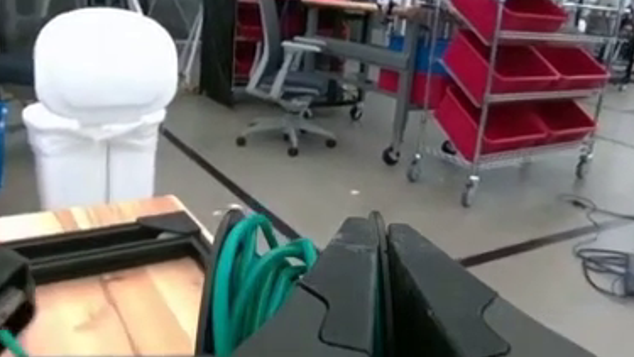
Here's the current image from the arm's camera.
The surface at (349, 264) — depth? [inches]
3.3 in
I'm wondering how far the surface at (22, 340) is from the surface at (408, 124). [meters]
3.505 m
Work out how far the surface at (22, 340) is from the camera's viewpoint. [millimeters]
473 mm
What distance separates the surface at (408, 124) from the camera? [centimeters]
382.2 cm
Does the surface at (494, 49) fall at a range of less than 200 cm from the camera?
No
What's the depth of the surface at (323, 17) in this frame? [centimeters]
397.8 cm
